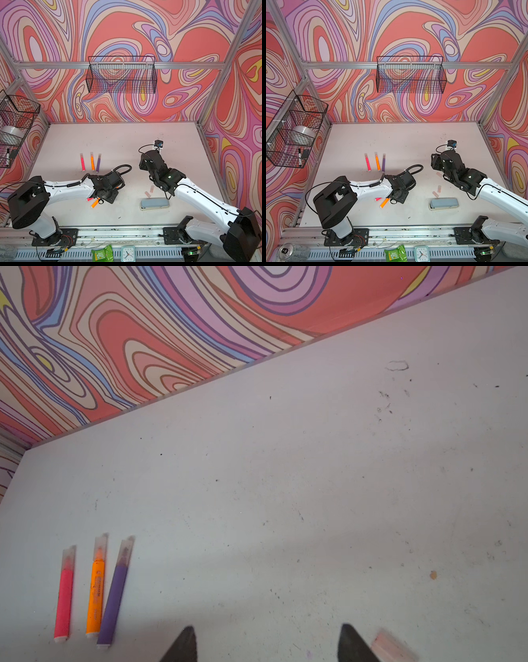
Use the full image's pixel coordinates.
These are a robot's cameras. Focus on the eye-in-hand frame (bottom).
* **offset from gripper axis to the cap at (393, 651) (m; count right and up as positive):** 0.120, -0.142
